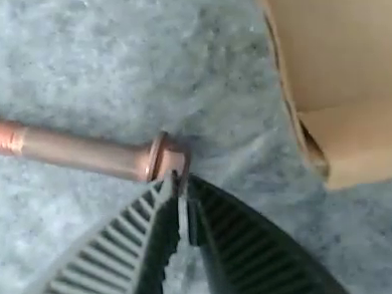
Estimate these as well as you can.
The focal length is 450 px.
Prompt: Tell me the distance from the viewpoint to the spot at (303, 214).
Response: 14.3 cm.

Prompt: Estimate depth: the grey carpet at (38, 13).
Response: 14.0 cm.

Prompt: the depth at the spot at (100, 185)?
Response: 14.6 cm.

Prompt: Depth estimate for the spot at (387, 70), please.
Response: 13.4 cm.

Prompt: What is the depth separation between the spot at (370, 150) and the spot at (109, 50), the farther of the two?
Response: 3.8 cm.

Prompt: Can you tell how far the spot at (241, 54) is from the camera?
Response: 13.7 cm.

